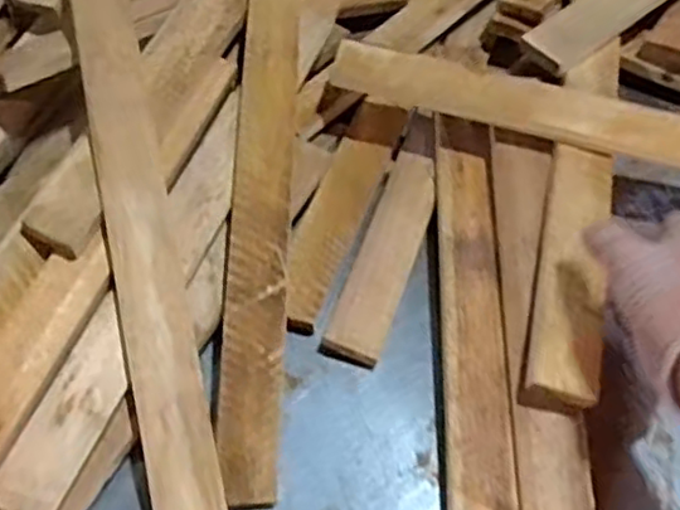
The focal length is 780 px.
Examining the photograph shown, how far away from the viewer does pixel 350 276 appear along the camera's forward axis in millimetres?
686

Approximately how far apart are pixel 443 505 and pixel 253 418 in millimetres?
157

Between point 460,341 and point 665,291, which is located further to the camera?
point 460,341

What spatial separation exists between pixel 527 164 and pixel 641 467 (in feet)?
0.889

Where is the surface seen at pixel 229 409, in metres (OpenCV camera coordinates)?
(-0.084, 0.118, 0.603)

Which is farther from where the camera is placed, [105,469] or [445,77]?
[445,77]

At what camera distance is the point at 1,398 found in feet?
1.876

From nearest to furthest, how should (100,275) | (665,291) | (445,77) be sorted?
1. (665,291)
2. (100,275)
3. (445,77)

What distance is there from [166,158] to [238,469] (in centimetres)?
26.2

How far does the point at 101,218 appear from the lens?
62.9cm

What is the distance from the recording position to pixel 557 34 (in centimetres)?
76.3

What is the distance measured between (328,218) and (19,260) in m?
0.261

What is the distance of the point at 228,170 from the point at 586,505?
0.393 m

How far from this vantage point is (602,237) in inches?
22.14

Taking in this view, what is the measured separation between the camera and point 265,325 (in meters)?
0.629

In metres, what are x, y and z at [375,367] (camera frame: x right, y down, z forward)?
(0.030, 0.093, 0.652)

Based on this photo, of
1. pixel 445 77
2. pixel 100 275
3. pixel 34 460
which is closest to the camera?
pixel 34 460

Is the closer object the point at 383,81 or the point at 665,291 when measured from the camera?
the point at 665,291

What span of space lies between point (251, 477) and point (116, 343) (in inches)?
5.72

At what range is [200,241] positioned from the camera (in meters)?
0.664

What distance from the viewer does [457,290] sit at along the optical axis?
2.151ft

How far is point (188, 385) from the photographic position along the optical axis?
0.582 m

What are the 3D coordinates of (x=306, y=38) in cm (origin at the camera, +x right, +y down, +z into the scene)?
(-3.2, -20.8, 74.8)
